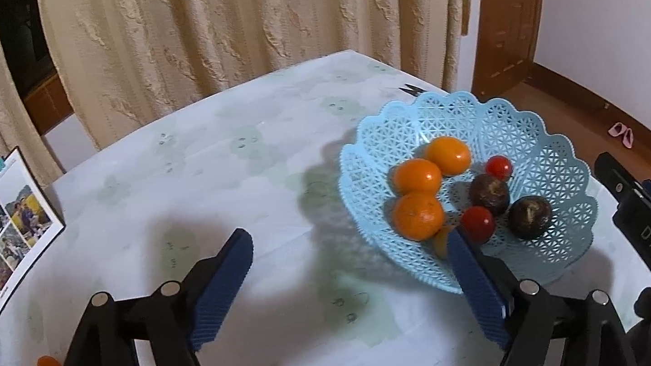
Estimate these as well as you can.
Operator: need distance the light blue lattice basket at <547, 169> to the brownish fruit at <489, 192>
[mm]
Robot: 75 millimetres.
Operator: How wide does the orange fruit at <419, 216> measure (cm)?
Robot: 3.8 centimetres.
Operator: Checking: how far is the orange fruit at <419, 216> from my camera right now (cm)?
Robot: 19.3 centimetres.
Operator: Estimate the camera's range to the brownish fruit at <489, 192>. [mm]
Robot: 206 millimetres.
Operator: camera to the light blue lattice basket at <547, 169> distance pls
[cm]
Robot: 21.5 centimetres.
